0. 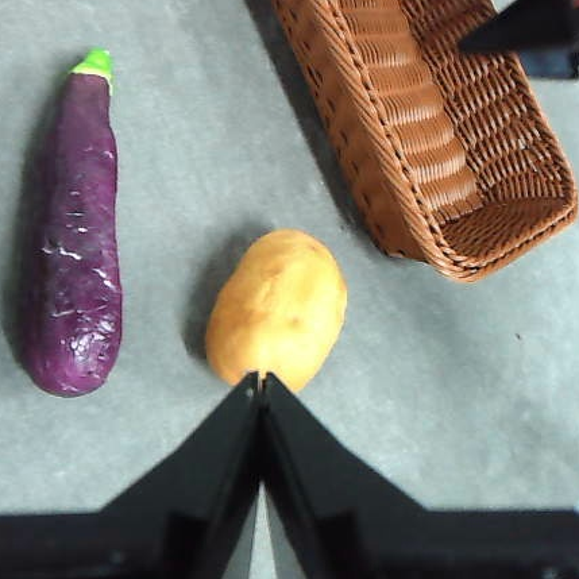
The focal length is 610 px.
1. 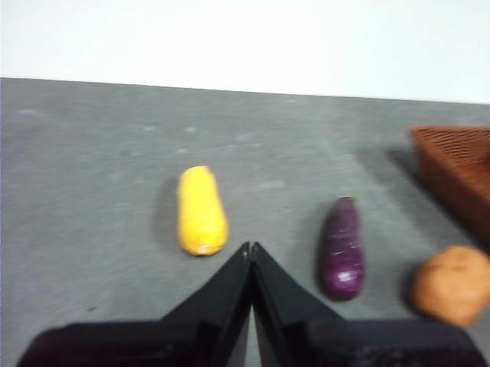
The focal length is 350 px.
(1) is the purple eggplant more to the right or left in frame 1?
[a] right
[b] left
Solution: a
